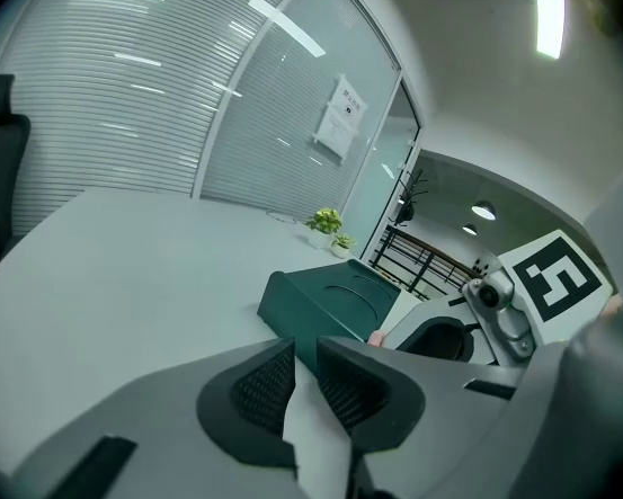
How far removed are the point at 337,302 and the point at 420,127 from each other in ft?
8.326

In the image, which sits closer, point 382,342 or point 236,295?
point 382,342

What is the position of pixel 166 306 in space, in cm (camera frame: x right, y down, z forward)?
(-18.1, 7.1, 16.5)

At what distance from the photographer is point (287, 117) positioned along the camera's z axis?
73.2cm

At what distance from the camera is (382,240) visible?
227.7 centimetres

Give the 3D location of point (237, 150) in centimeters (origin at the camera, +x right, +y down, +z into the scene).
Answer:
(-33.0, -45.1, 66.9)

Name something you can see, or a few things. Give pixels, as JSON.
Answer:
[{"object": "box", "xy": [325, 301]}]

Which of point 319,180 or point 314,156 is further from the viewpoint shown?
point 319,180

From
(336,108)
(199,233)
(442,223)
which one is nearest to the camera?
(199,233)

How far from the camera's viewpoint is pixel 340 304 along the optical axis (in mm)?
207

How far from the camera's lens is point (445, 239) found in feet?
11.603

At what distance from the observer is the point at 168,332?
0.139 m

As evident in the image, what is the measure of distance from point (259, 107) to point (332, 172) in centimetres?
63.0

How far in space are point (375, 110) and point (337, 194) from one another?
2.412ft

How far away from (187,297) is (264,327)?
0.114 m

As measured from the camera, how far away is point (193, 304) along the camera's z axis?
190 mm

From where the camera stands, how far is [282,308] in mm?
194

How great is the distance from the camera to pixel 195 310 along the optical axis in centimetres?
18.4
